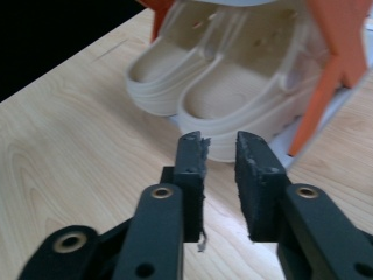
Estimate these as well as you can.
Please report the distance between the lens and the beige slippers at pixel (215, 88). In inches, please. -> 10.3
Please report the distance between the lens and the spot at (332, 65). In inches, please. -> 7.5
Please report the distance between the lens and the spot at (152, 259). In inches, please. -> 2.0
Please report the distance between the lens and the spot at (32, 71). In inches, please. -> 23.2
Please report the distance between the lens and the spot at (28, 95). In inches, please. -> 18.6
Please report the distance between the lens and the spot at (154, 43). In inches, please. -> 12.7
